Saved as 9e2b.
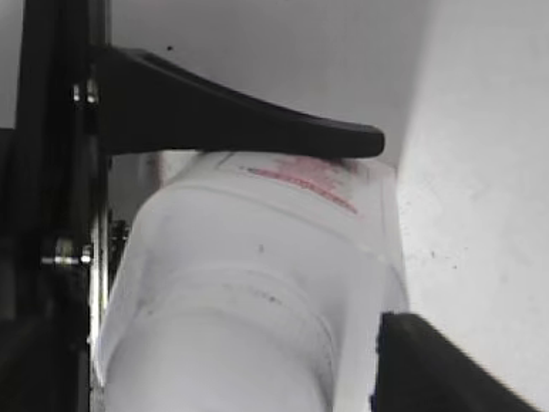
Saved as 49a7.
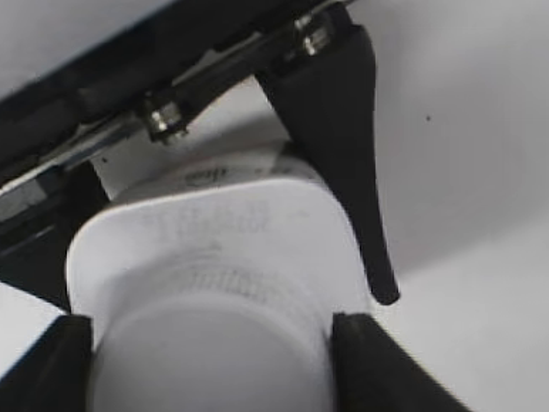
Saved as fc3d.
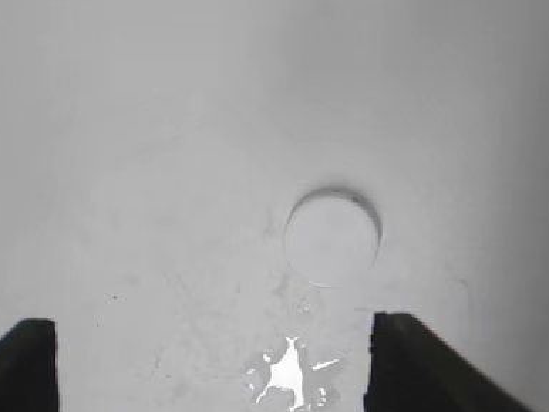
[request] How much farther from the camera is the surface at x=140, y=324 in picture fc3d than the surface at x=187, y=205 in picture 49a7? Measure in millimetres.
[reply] 191
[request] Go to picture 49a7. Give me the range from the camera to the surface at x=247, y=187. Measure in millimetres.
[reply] 130
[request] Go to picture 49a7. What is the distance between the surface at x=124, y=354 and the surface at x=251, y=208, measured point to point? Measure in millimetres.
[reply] 39
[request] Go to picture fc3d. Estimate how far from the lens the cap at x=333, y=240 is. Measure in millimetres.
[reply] 295
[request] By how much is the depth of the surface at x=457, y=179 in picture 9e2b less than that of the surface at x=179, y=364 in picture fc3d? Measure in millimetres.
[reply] 99
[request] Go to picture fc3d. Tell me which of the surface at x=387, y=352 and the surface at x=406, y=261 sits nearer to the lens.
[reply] surface at x=387, y=352
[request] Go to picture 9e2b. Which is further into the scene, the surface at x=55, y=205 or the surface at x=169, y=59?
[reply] surface at x=169, y=59
